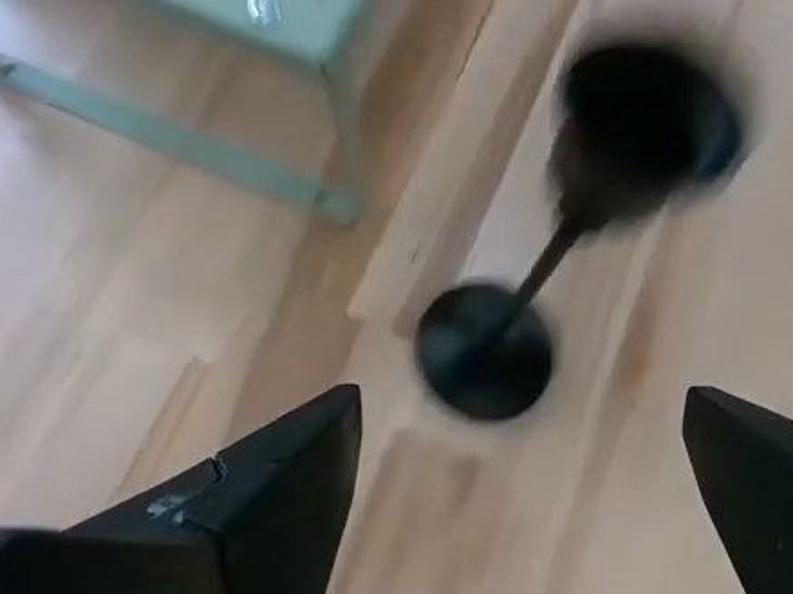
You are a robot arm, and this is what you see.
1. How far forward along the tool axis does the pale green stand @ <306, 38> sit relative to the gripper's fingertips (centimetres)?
9.0 centimetres
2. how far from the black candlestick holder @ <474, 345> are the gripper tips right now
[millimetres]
177 millimetres
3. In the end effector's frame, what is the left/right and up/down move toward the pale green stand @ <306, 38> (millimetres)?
left by 58 millimetres and up by 74 millimetres
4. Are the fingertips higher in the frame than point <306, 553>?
yes
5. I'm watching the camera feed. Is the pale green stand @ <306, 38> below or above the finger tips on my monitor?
above
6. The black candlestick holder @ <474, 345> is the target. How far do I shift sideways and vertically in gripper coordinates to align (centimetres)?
left by 0.8 centimetres and down by 5.5 centimetres
